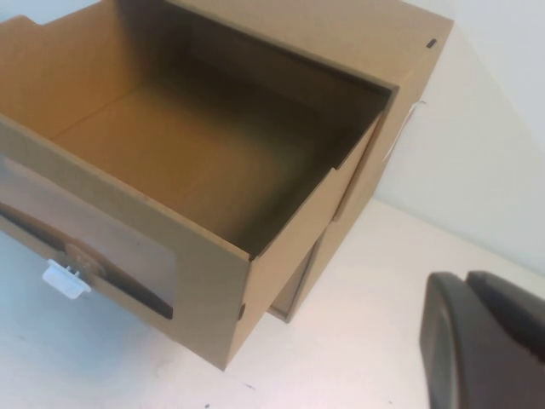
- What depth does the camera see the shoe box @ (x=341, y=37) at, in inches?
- roughly 18.7 in
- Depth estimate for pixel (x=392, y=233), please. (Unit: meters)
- roughly 0.762 m
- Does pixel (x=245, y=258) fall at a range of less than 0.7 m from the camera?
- yes
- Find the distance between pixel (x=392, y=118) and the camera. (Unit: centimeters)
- roughly 47.4 cm
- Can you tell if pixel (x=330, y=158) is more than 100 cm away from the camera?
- no
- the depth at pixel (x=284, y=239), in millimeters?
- roughly 330 mm
